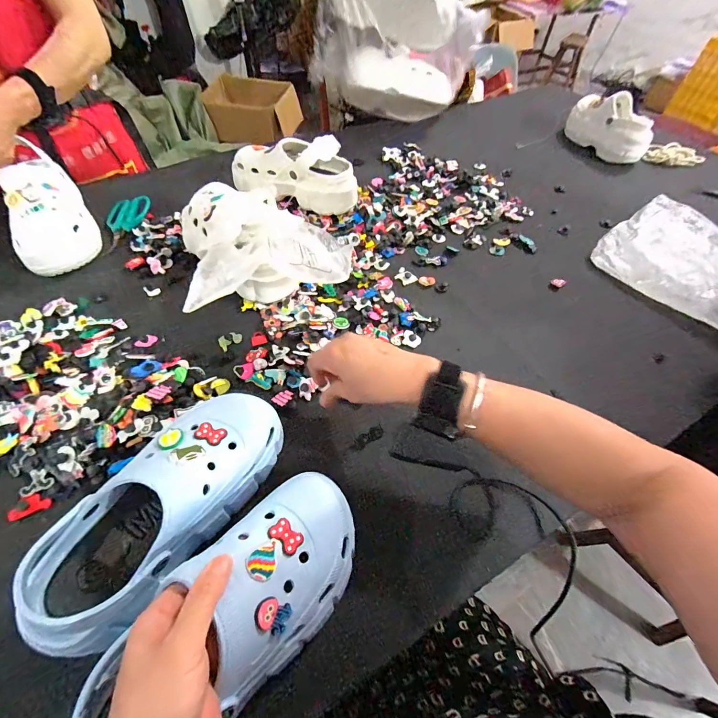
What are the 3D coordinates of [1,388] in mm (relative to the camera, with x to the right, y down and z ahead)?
(-446, 37, 448)

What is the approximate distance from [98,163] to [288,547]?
0.854 metres

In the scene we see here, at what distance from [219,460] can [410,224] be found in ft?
1.822

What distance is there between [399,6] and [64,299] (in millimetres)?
846

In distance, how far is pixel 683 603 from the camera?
248mm

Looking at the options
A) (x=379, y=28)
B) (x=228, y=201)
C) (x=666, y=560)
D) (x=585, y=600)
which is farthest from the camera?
(x=585, y=600)

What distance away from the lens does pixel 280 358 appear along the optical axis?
499mm

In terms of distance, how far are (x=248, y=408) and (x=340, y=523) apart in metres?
0.147

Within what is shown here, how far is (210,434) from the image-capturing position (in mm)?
342

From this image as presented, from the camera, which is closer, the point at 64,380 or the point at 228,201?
the point at 64,380

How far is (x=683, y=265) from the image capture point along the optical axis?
2.020ft

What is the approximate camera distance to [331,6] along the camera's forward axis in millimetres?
760

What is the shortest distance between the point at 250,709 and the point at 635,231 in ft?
3.081

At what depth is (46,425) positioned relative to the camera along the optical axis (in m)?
0.425

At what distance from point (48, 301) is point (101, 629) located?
48.3 cm

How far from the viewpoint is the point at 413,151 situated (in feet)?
2.886

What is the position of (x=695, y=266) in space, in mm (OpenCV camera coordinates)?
(578, -160, 617)

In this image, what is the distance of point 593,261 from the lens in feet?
2.159

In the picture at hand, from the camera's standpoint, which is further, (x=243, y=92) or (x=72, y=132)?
(x=243, y=92)

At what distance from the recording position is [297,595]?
0.926ft

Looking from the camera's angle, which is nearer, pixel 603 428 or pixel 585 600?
pixel 603 428

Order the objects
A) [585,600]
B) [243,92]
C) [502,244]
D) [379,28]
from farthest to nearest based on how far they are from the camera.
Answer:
[243,92]
[585,600]
[379,28]
[502,244]

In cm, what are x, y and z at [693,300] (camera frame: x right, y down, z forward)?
(54.2, -9.5, 58.2)
